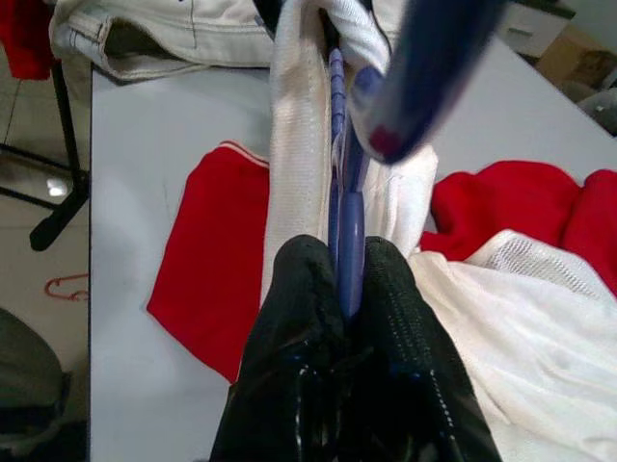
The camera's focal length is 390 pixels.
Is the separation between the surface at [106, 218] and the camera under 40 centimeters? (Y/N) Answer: Y
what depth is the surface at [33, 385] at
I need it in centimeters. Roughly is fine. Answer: 48
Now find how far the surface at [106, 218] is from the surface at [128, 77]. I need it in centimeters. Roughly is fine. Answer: 15
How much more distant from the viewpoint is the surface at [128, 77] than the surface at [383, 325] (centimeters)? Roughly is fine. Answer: 26
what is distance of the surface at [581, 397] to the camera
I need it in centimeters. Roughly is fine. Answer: 20
